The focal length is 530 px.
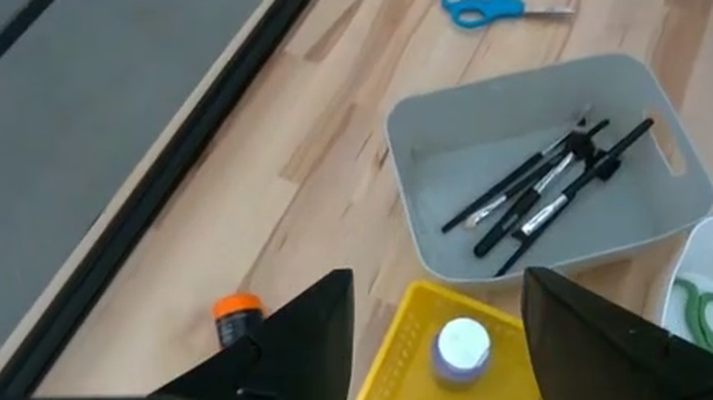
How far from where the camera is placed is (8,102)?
1.675 metres

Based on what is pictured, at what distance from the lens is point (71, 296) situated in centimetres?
41.6

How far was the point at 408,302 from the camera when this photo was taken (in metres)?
0.336

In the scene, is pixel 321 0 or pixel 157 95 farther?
pixel 157 95

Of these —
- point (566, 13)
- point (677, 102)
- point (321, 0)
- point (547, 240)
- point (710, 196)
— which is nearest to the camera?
point (710, 196)

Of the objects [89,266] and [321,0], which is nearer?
[89,266]

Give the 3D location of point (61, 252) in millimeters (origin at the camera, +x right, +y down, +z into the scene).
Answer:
(-763, 136, 1431)

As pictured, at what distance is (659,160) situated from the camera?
367mm

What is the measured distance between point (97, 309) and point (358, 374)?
21.0 centimetres

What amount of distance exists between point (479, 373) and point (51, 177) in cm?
155.4

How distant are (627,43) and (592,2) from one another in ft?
0.187

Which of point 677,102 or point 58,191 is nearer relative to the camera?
point 677,102

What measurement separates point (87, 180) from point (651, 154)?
149.3 cm

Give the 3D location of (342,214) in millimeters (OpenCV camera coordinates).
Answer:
(-10, 12, 431)

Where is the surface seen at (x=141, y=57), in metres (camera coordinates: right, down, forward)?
(-0.659, -0.439, 1.687)

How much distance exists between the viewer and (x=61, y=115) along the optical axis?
1.628m

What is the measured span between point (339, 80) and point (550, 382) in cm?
42.8

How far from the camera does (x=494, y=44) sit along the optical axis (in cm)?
48.6

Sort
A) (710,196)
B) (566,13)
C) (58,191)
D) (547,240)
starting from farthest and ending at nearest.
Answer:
(58,191) → (566,13) → (547,240) → (710,196)

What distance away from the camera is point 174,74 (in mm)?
1644

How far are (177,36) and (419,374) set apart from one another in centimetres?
160.2

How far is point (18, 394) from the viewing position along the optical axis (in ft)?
1.285

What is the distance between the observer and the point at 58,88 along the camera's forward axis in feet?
5.493
